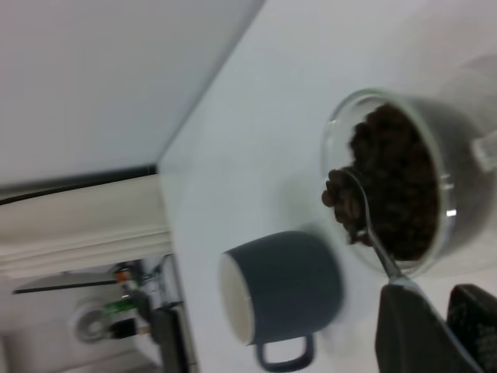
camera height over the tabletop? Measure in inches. 8.6
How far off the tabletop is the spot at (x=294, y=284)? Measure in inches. 1.9
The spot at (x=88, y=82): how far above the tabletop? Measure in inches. 5.9
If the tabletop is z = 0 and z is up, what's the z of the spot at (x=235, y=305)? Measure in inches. 3.3
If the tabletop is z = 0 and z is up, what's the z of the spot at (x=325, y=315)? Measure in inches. 0.9
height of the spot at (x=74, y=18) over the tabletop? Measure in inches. 6.6
